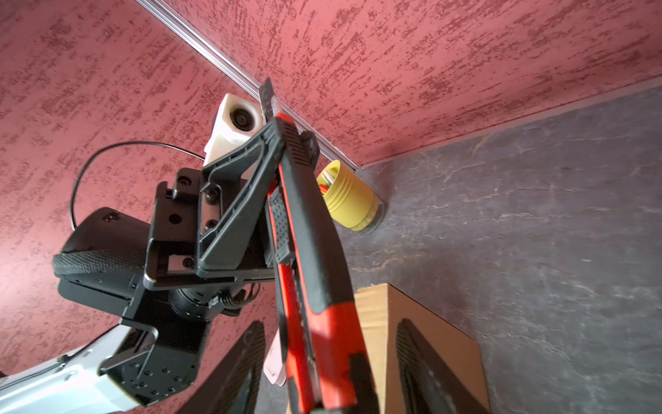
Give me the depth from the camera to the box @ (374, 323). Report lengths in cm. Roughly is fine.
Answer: Depth: 21 centimetres.
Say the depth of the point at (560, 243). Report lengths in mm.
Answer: The depth is 266 millimetres.
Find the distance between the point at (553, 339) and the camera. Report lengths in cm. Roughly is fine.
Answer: 23 centimetres or so.
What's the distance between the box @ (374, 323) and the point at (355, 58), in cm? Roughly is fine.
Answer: About 45 centimetres apart.
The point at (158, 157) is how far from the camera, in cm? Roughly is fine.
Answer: It's about 62 centimetres away.
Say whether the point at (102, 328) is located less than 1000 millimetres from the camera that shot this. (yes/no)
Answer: Yes
